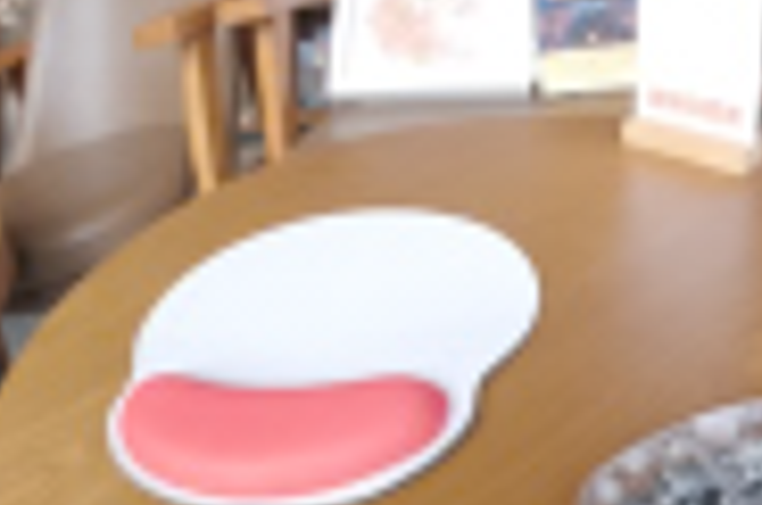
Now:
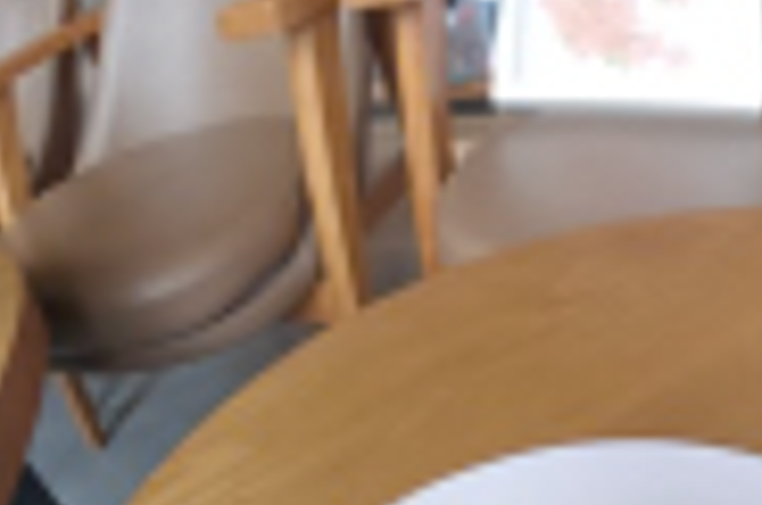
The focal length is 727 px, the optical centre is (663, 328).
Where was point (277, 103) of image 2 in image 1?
[168, 111]
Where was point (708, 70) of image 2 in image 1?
[487, 61]
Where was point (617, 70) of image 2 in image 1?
[420, 67]
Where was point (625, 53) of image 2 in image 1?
[426, 54]
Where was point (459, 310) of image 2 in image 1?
[279, 177]
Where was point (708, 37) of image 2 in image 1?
[488, 37]
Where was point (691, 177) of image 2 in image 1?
[462, 133]
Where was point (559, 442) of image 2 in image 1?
[320, 218]
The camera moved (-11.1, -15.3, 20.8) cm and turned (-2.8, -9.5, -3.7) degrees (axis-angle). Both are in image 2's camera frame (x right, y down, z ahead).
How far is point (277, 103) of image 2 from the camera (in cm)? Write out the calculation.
In image 1: (168, 111)
Lens distortion: too large to triangulate
Depth by eye ~ 86.3 cm
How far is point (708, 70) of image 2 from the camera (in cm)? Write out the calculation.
In image 1: (487, 61)
Lens distortion: too large to triangulate
Depth by eye ~ 76.8 cm
